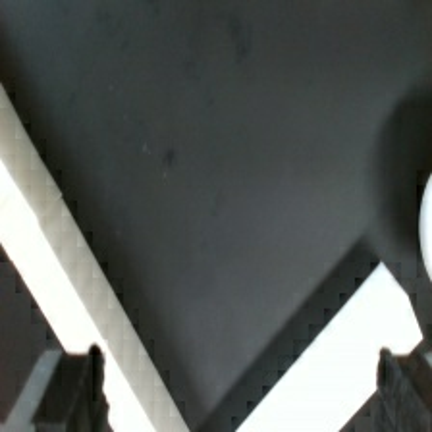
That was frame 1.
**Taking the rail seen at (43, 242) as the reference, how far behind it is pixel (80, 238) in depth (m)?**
0.026 m

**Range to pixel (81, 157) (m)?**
0.190 m

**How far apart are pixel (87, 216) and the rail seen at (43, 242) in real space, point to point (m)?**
0.032 m

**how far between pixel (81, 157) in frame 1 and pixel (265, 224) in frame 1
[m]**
0.119 m

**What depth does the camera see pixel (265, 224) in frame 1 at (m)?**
0.201 m

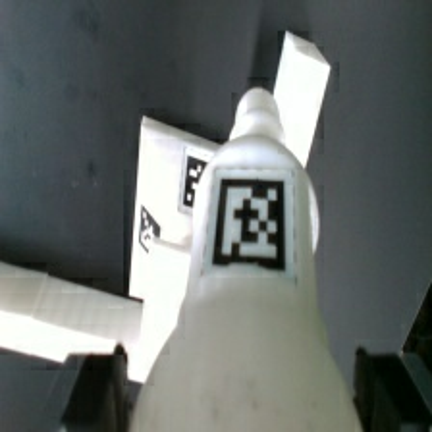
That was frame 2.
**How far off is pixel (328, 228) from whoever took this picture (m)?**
0.249 m

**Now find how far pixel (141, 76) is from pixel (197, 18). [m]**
0.043 m

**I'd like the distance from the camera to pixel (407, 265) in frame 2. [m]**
0.265 m

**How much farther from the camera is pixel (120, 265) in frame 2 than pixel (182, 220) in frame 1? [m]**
0.050 m

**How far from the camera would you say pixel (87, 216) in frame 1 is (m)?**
0.197 m

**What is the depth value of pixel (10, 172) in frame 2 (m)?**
0.220 m

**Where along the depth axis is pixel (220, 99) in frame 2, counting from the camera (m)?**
0.212 m

